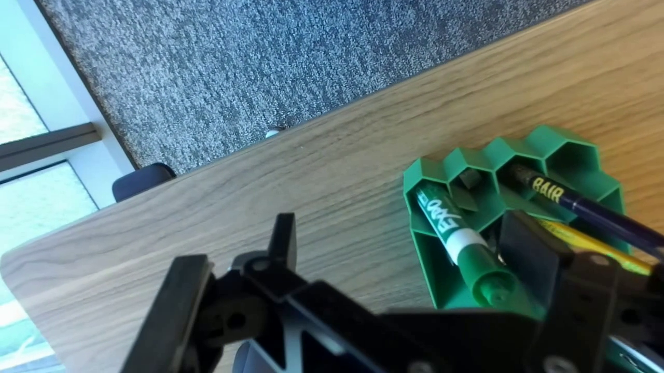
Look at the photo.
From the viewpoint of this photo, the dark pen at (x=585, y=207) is 6.8 inches away.
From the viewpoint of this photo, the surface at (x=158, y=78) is 42.0 inches away.
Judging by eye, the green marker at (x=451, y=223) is 7.1 inches from the camera.
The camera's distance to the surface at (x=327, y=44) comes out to 37.5 inches.
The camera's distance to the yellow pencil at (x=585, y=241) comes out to 6.9 inches.
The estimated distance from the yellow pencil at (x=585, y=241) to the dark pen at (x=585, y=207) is 0.6 inches.
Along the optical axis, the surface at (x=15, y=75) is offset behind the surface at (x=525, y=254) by 38.4 inches.
